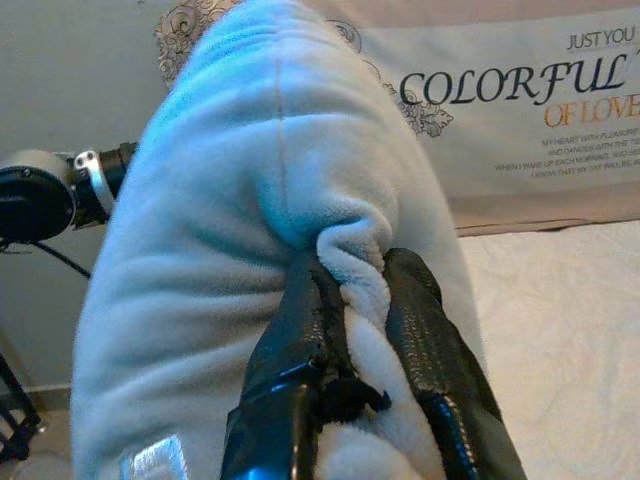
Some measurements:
Need depth of point (224, 389) from the camera. Give it in centimetres. Round it. Don't use digits. -> Nine centimetres
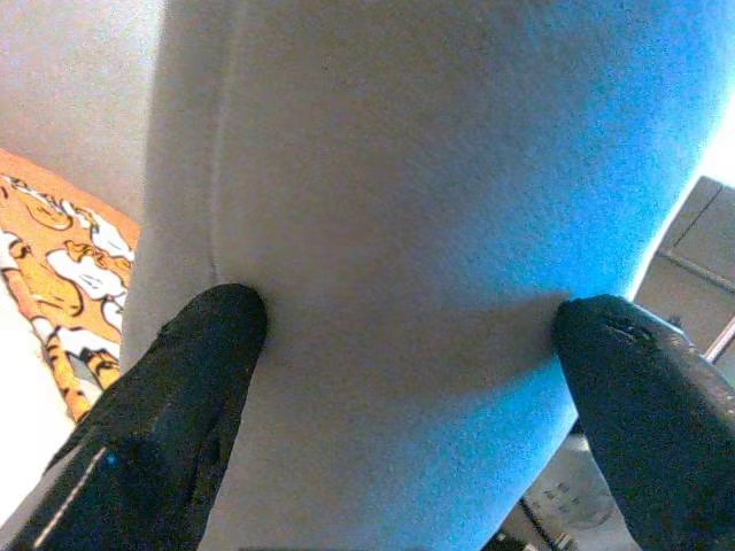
Need depth of point (264, 134) from the camera. Give it in centimetres. Round it. Don't use digits. -> Eight centimetres
